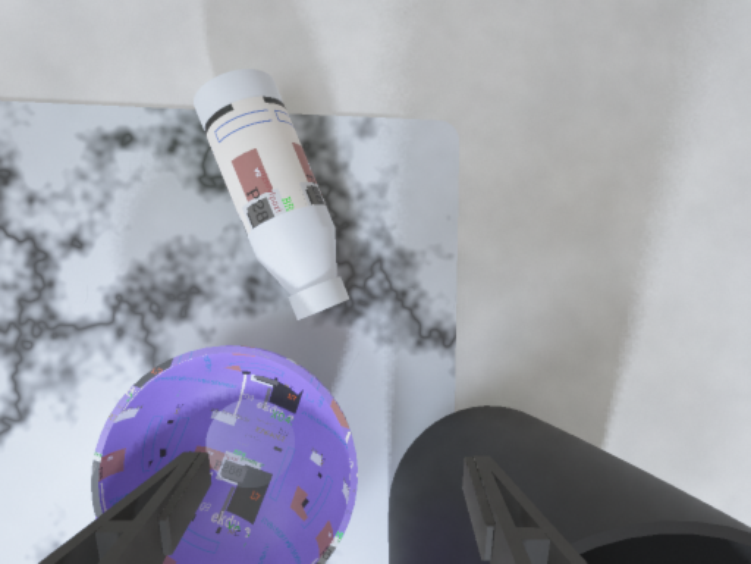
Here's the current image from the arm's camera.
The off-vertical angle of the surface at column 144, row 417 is 30 degrees.
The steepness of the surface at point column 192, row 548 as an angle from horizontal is 56 degrees.
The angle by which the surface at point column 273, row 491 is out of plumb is 55 degrees.
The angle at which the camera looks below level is 87 degrees.
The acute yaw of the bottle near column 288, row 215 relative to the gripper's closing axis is 67 degrees.
